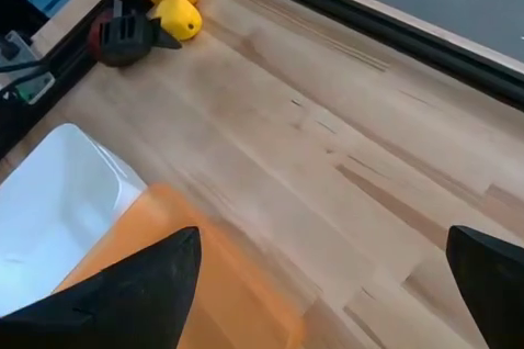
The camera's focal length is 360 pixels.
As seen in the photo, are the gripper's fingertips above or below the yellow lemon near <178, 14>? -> Below.
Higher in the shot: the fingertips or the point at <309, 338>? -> The fingertips.
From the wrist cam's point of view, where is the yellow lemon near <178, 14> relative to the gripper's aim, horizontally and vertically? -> 16.6 cm left / 9.5 cm up.
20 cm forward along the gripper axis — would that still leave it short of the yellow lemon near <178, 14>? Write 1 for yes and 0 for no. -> 1
